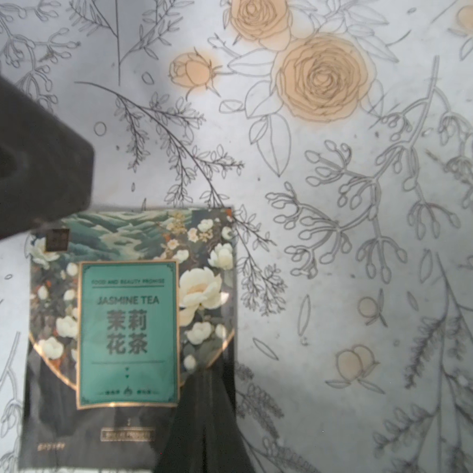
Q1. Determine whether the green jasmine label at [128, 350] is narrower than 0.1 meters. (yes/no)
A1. Yes

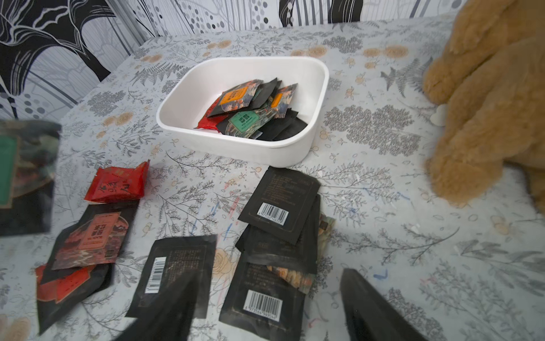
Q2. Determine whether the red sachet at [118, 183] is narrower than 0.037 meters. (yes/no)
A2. No

